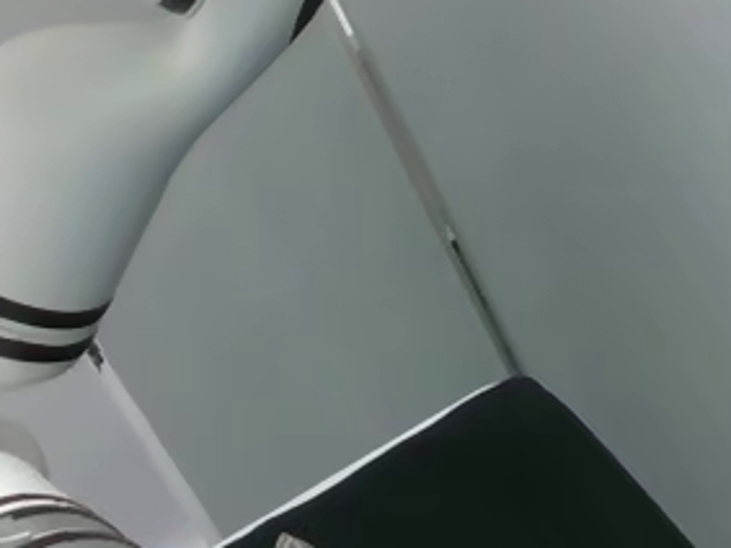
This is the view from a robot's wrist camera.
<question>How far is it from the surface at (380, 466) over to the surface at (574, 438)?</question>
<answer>~4.8 inches</answer>
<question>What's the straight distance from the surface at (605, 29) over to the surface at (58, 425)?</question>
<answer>~27.7 inches</answer>
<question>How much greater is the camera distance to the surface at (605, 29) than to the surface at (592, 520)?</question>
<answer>~24.4 inches</answer>
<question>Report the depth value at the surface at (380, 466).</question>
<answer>~34.3 inches</answer>
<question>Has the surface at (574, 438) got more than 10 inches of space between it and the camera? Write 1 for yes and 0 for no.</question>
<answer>1</answer>
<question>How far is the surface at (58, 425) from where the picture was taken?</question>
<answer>~32.9 inches</answer>
